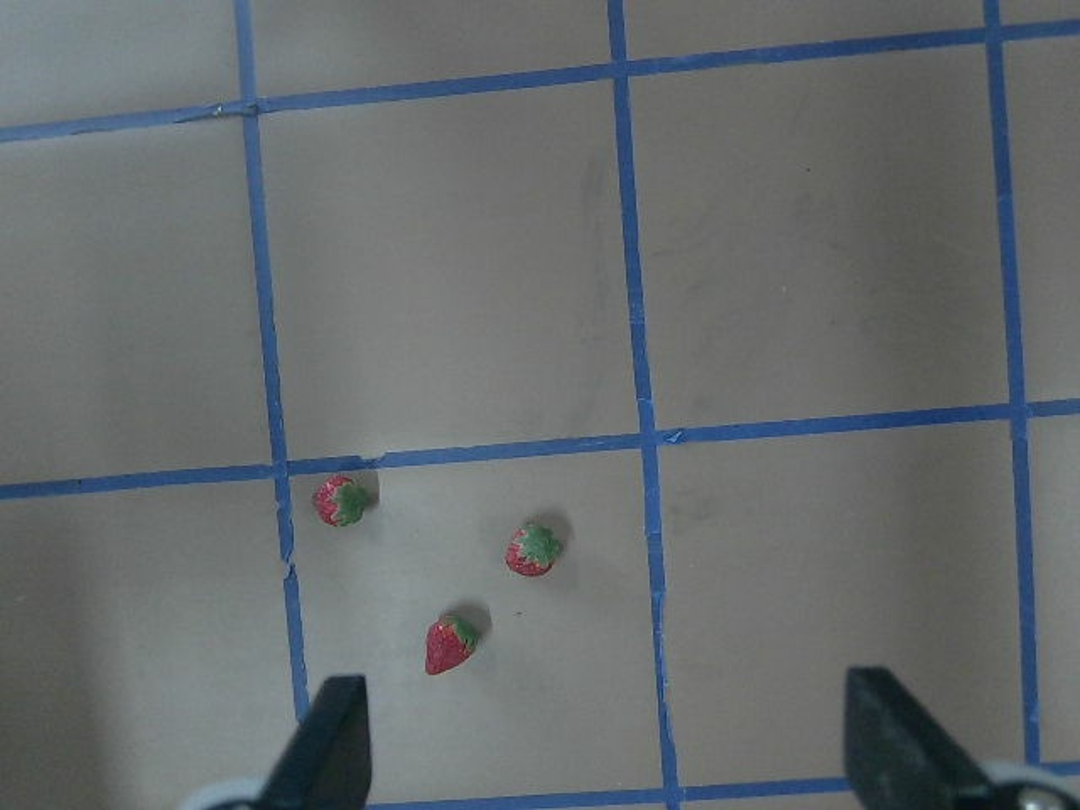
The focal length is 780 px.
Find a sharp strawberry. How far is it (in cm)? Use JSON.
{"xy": [340, 502], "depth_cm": 49.6}
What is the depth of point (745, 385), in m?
0.51
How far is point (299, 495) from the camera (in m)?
0.52
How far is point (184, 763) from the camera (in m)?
0.53
